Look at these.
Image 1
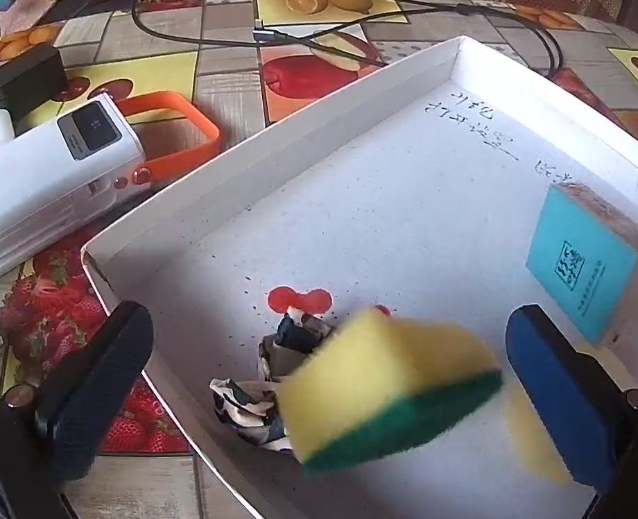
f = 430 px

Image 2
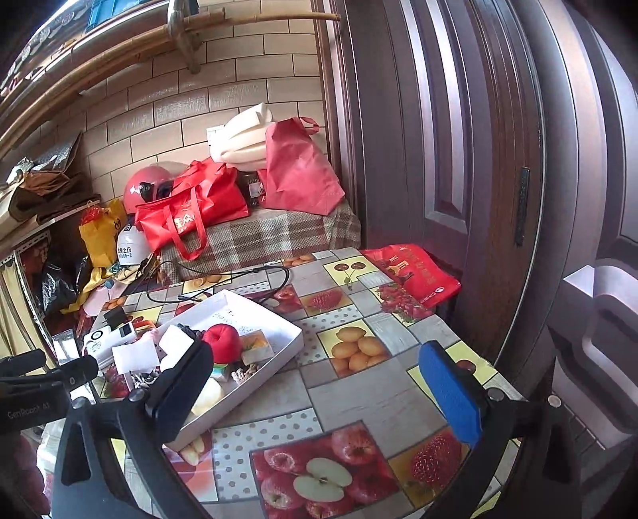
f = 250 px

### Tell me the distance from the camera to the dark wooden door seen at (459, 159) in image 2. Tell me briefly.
It's 575 mm away.

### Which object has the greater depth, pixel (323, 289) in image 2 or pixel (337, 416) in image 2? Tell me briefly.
Pixel (323, 289) in image 2 is further.

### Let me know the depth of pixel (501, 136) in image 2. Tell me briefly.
Close to 306 mm.

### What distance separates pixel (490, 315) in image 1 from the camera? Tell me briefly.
Maybe 202 mm.

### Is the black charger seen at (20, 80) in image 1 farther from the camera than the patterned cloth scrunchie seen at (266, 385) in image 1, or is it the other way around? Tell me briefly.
the black charger

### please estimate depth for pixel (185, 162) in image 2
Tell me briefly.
Maybe 929 mm.

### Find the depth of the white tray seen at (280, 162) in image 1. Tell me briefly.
228 mm or so.

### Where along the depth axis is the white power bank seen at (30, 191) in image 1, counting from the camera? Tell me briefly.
189 mm or so.

